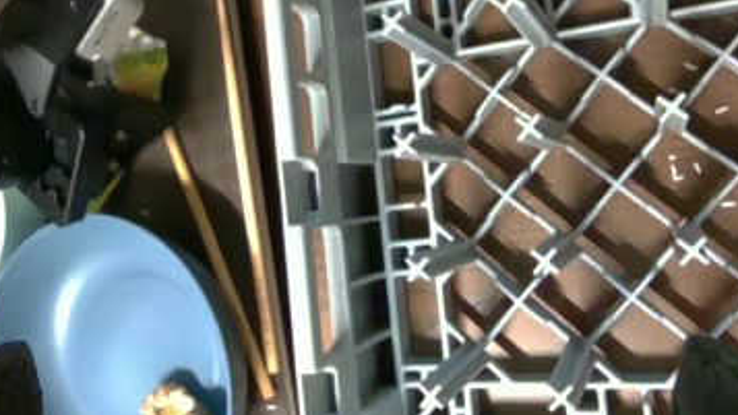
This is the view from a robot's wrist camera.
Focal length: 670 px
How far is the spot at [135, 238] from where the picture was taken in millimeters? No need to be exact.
That's 423 mm.

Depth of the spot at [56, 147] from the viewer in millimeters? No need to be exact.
The camera is 340 mm from the spot at [56, 147].

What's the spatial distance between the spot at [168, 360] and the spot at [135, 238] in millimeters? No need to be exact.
87 mm or so.

